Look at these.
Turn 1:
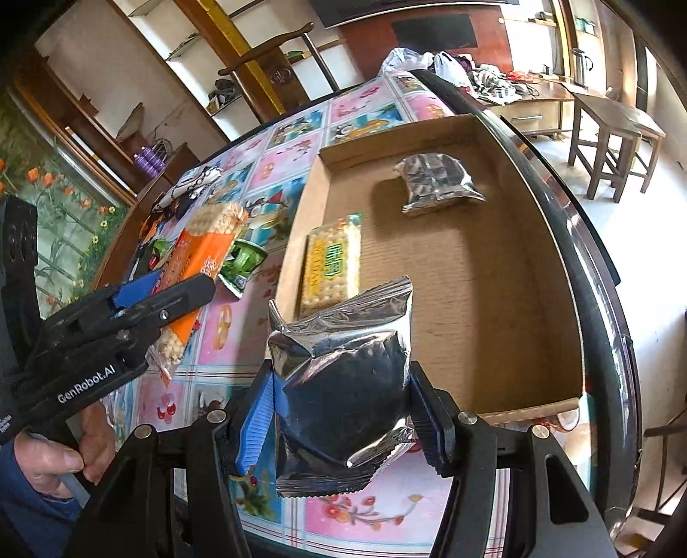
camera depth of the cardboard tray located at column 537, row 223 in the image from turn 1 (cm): 14.9
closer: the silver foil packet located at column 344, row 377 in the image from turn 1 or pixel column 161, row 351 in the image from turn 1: silver foil packet located at column 344, row 377 in the image from turn 1
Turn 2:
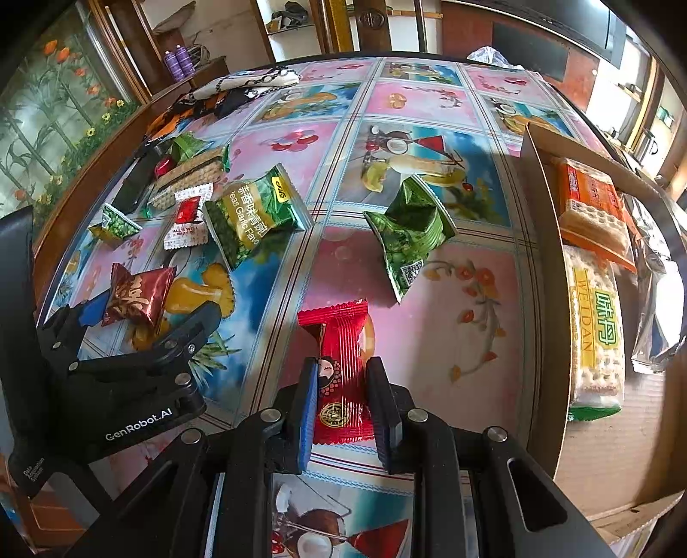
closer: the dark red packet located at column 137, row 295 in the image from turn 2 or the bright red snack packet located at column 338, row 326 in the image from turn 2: bright red snack packet
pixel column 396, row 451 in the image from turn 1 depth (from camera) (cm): 9.7
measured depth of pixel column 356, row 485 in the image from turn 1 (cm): 9.9
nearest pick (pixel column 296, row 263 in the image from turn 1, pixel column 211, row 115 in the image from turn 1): pixel column 296, row 263 in the image from turn 1
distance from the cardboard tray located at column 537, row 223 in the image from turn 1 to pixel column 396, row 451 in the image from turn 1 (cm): 17.8
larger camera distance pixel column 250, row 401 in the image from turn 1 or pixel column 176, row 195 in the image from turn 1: pixel column 176, row 195 in the image from turn 1
